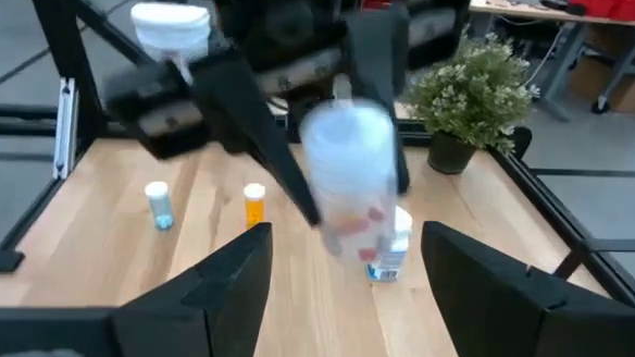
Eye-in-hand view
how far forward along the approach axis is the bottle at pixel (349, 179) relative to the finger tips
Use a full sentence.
Depth-wise, along the approach, the bottle at pixel (349, 179) lies in front of the fingers by 1.0 centimeters.
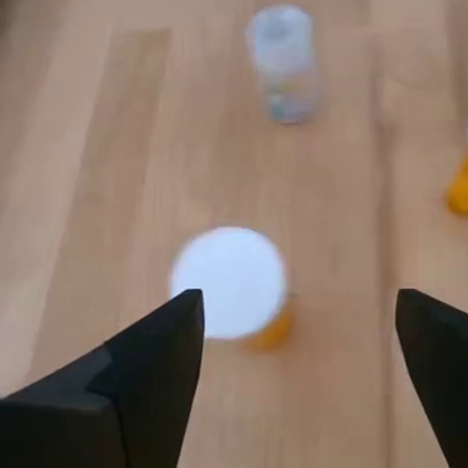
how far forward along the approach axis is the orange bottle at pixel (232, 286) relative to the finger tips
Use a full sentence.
Depth-wise, along the approach, the orange bottle at pixel (232, 286) lies in front of the fingers by 4.9 centimeters.
